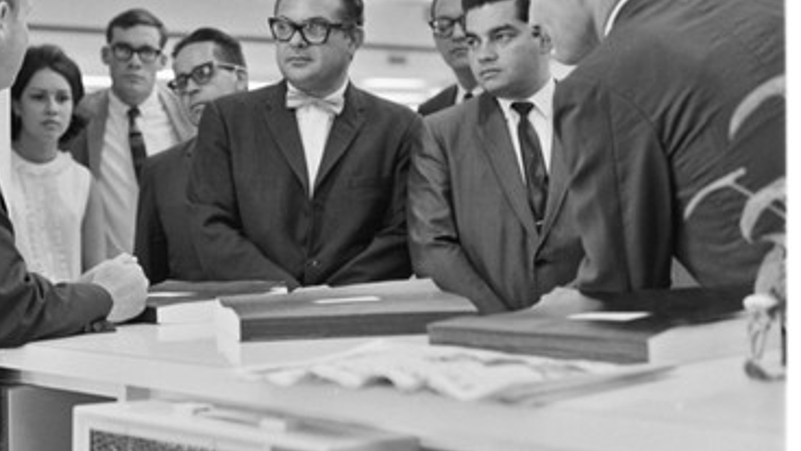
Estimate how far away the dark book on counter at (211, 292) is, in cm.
281.2
